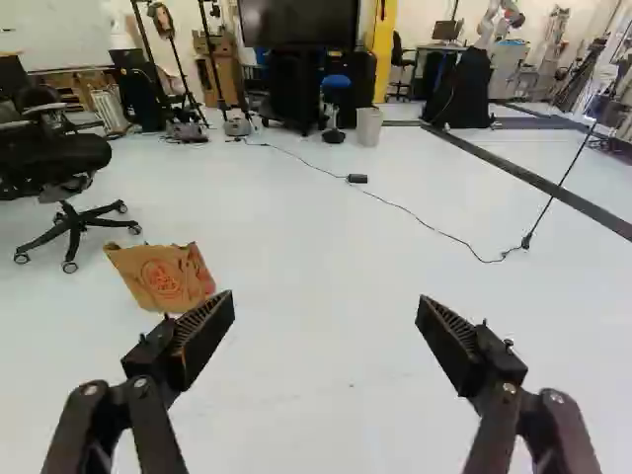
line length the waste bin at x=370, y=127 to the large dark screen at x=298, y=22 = 4.4ft.
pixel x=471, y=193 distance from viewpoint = 6.8ft.
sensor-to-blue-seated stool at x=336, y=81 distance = 7.8ft.
